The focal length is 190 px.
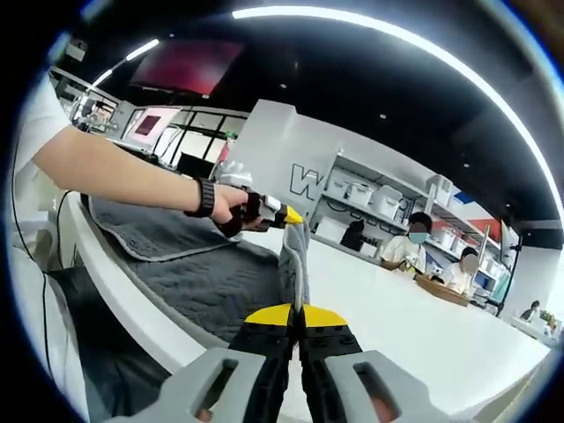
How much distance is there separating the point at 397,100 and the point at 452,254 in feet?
7.801

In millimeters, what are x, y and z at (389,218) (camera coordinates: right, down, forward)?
(1241, -38, 2179)

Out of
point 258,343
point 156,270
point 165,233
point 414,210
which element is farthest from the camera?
point 414,210

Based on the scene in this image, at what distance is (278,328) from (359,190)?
2354mm

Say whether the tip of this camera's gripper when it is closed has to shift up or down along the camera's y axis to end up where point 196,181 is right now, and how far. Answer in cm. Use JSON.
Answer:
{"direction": "up", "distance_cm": 11.7}

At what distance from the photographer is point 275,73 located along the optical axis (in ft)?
7.049

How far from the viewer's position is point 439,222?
2.511m

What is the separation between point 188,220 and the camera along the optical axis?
0.365 m

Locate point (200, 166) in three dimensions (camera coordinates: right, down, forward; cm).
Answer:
(-185.6, -109.4, 325.7)

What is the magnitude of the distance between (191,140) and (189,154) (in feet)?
1.912

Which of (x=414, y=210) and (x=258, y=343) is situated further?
(x=414, y=210)

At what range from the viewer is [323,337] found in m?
0.074

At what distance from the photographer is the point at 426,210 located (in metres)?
2.086

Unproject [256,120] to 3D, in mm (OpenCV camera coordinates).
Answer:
(-631, -1725, 2807)

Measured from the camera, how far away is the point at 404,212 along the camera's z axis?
2725 mm

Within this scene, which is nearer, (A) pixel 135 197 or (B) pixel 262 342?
(B) pixel 262 342

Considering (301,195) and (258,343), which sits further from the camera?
(301,195)

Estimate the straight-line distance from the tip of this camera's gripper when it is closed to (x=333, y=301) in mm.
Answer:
188

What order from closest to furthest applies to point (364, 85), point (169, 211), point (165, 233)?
1. point (165, 233)
2. point (169, 211)
3. point (364, 85)

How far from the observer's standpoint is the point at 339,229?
2535mm

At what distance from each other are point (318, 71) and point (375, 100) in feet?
2.870

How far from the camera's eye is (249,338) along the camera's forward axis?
0.070 metres

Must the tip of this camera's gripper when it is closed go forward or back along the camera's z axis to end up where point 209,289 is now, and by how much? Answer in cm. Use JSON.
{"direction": "forward", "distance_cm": 4.8}

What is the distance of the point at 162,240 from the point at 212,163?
3510 millimetres

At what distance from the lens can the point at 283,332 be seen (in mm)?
79

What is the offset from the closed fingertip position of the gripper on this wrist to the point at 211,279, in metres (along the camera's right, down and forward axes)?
(-0.110, 0.015, 0.071)

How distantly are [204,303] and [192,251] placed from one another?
0.116 meters
